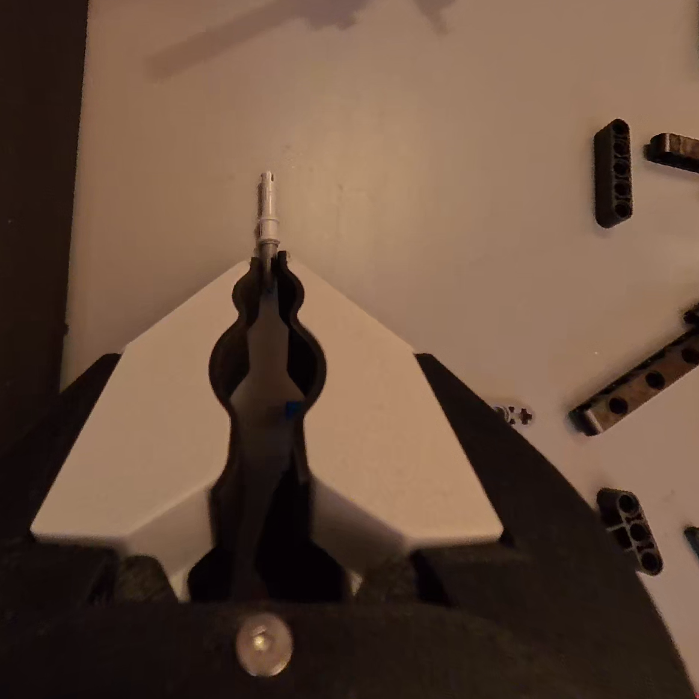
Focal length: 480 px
Quick one: depth of point (273,168)? Answer in centimetres. No need to be exact.
Answer: about 16 centimetres
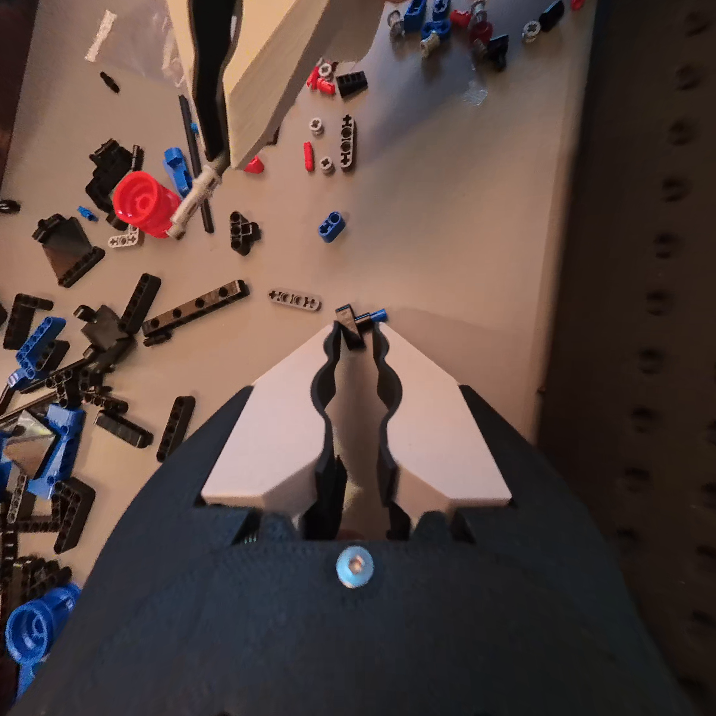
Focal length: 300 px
Quick one: depth of point (376,539)? Answer in centimetres. No need to be exact.
Answer: about 15 centimetres
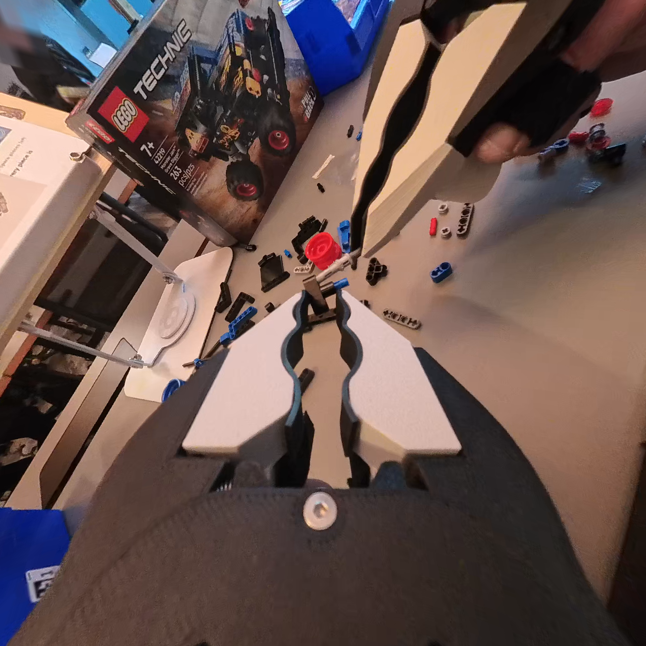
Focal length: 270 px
Quick one: depth of point (67,15)? Answer in centimetres. No need to be exact.
Answer: about 445 centimetres
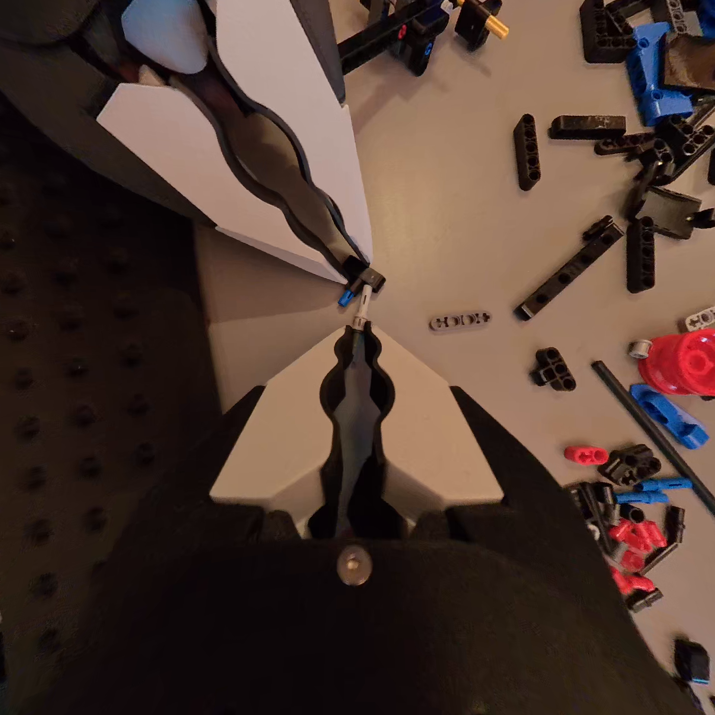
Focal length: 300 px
Quick one: depth of point (13,220)? Answer in centimetres. No need to be exact.
Answer: about 14 centimetres
